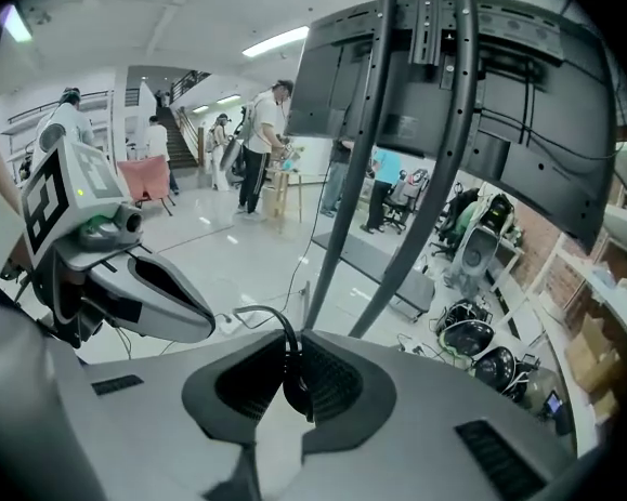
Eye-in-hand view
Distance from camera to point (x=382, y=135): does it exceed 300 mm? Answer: yes
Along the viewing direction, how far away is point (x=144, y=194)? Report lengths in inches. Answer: 65.2 in
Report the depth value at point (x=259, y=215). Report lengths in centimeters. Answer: 270.8 cm
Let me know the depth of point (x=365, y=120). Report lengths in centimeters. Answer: 34.6 cm
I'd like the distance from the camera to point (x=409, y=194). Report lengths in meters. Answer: 3.142 m
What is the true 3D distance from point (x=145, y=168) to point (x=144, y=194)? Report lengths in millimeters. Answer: 431 mm
